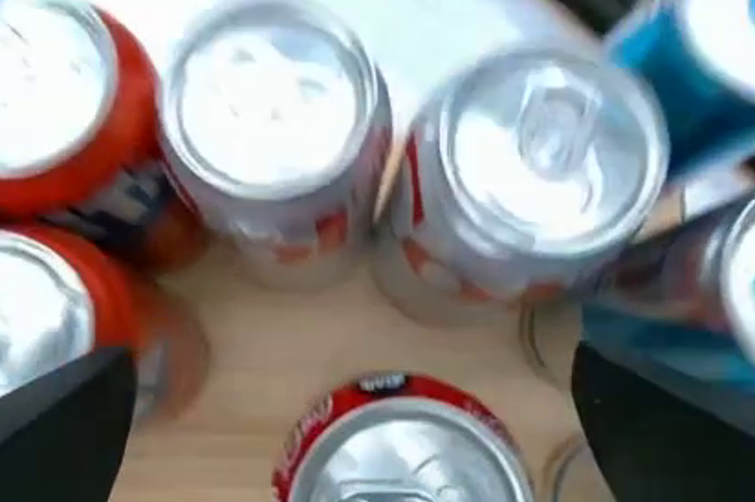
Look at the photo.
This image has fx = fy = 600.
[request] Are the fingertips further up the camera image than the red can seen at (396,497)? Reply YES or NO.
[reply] YES
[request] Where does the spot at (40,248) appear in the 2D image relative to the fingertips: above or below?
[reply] Above
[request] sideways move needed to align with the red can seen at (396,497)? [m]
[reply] Right: 0.012 meters
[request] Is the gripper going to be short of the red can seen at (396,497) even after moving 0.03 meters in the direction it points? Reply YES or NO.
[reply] NO
